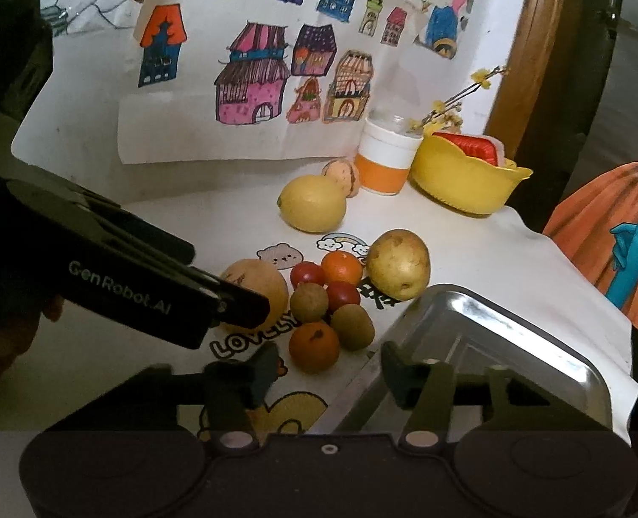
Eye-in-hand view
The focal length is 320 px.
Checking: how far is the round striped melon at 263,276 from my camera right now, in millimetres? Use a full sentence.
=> Measured from the camera, the round striped melon at 263,276 is 181 millimetres away.
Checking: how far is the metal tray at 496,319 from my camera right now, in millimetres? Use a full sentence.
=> Measured from the camera, the metal tray at 496,319 is 237 millimetres away.
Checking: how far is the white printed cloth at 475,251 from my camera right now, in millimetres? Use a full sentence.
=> Measured from the camera, the white printed cloth at 475,251 is 359 millimetres away.
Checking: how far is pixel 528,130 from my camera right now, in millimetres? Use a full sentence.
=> Measured from the camera, pixel 528,130 is 469 millimetres away.
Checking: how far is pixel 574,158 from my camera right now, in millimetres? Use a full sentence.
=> Measured from the camera, pixel 574,158 is 538 millimetres away.
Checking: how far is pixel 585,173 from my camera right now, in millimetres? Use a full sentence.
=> Measured from the camera, pixel 585,173 is 527 millimetres away.
